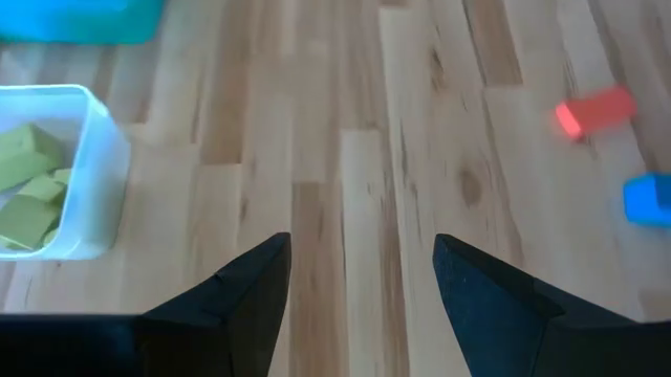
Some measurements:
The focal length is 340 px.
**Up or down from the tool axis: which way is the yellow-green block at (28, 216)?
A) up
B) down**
B

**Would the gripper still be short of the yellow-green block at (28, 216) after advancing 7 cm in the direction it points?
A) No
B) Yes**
B

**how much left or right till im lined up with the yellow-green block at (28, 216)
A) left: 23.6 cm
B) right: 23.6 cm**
A

